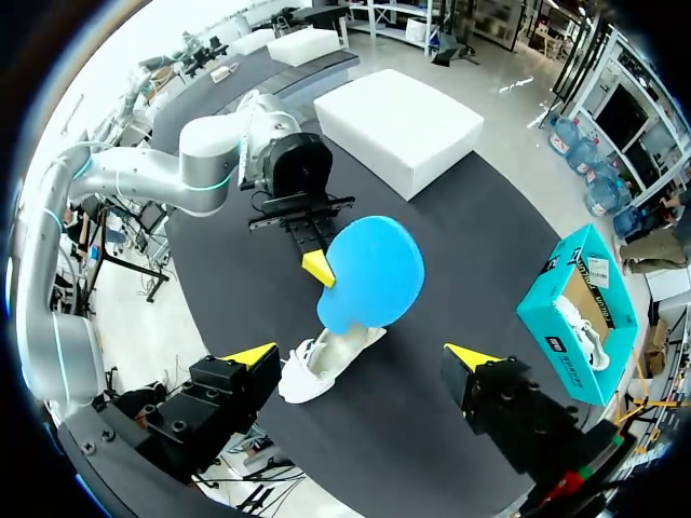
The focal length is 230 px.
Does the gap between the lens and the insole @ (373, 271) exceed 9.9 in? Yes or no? no
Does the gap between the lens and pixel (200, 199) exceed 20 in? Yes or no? no
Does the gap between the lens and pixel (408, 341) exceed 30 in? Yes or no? no
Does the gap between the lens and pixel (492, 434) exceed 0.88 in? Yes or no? yes
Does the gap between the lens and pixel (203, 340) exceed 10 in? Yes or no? yes
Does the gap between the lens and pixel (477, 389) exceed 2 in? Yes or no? yes
